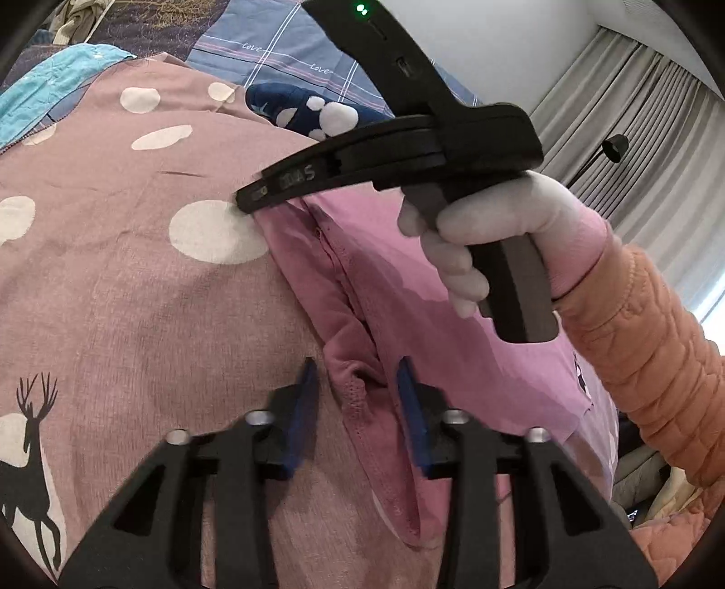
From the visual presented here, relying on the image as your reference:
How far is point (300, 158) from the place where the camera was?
0.090 metres

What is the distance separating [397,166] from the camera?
0.274ft

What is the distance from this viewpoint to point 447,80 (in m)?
0.925

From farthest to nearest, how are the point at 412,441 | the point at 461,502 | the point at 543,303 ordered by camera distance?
the point at 543,303 → the point at 412,441 → the point at 461,502

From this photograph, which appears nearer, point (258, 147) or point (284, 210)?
point (284, 210)

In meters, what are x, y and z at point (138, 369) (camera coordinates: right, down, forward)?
(-0.084, 0.028, 0.079)

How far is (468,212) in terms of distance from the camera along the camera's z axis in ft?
0.333

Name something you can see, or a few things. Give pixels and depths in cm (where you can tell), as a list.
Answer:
- blue plaid pillow (289, 59)
- dotted bedspread (135, 281): 9.8 cm

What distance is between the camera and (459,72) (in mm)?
975

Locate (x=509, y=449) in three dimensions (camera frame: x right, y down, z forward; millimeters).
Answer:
(44, 45, 64)

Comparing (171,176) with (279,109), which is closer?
(171,176)

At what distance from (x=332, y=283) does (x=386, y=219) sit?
5.18 inches

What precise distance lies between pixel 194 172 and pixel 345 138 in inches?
6.25

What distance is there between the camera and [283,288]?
144mm

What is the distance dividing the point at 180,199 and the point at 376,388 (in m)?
0.166

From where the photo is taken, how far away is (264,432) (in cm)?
7.4

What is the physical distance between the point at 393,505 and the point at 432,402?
5.4 centimetres

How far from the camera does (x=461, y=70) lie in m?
0.972
